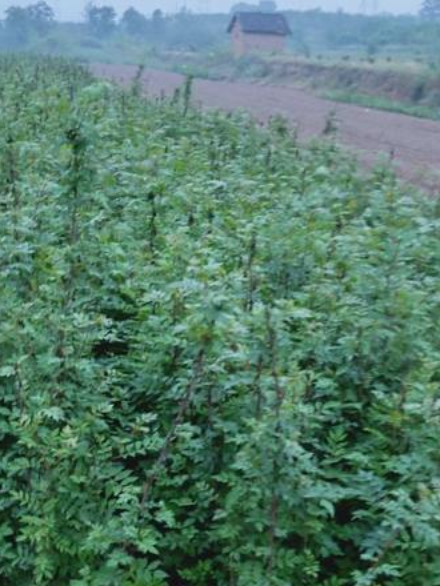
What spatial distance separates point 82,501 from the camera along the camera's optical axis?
4.33m

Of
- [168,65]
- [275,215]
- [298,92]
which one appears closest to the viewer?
[275,215]

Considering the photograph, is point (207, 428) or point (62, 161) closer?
point (207, 428)

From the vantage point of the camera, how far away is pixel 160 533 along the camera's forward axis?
14.9 ft

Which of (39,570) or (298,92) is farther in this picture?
(298,92)

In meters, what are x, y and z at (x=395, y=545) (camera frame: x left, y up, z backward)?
(-0.69, -1.00, -4.33)

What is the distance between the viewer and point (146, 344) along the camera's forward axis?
4871 mm

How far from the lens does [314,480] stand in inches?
175

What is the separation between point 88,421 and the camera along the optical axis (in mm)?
4335

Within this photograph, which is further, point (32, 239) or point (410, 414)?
point (32, 239)

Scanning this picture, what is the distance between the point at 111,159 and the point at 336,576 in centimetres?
373

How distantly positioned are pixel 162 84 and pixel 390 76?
8.79 metres

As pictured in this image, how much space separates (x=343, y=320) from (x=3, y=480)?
1689mm

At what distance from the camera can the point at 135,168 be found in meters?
7.44

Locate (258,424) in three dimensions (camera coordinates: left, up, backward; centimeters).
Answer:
(-14, -50, -413)

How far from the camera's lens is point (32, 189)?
6122 mm

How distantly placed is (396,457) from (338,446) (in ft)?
0.78

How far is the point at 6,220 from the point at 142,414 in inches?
50.3

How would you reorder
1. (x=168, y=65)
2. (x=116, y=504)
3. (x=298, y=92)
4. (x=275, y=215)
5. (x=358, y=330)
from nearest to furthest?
(x=116, y=504) < (x=358, y=330) < (x=275, y=215) < (x=298, y=92) < (x=168, y=65)

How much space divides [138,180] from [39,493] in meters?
3.03

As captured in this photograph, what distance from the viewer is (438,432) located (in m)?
4.31

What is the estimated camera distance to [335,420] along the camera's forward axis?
4571 mm

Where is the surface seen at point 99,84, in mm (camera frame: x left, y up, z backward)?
(1673, 2882, -14977)
